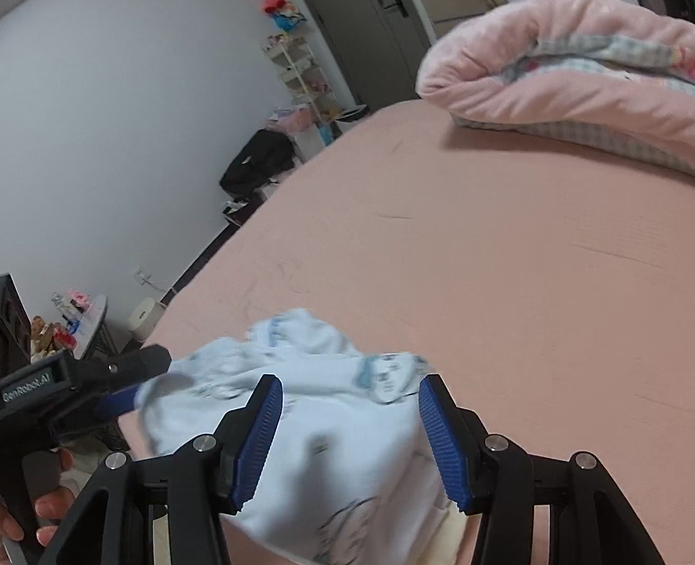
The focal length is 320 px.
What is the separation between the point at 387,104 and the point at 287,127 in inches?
40.33

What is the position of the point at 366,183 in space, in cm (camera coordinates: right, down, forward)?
(4.1, -22.3, 68.7)

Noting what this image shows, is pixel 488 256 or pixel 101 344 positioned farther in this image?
pixel 101 344

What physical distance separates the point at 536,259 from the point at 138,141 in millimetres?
1855

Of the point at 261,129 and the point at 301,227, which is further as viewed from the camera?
the point at 261,129

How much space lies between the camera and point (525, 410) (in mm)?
246

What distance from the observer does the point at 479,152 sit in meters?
0.61

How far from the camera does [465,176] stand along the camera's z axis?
0.56 meters

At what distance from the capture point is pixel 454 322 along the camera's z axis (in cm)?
35.0

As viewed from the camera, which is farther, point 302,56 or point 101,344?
point 302,56

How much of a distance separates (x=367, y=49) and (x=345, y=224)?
2.25 m

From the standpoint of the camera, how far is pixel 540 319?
30.3 cm

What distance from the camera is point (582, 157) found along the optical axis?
468mm

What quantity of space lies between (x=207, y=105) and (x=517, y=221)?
1.89m

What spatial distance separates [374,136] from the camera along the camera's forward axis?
90.8 centimetres

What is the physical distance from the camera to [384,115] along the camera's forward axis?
1.06 m

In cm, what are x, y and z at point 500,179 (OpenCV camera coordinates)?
(27.8, -19.1, 51.2)

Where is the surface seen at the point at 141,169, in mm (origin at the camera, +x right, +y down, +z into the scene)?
(-1123, -630, 1389)

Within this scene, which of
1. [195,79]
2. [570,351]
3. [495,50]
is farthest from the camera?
[195,79]

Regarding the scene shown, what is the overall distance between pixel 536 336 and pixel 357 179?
55.0 cm

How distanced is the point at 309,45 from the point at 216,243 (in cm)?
165.5

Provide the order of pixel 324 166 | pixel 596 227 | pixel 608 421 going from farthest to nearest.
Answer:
pixel 324 166 > pixel 596 227 > pixel 608 421

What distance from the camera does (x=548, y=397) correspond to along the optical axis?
0.797ft
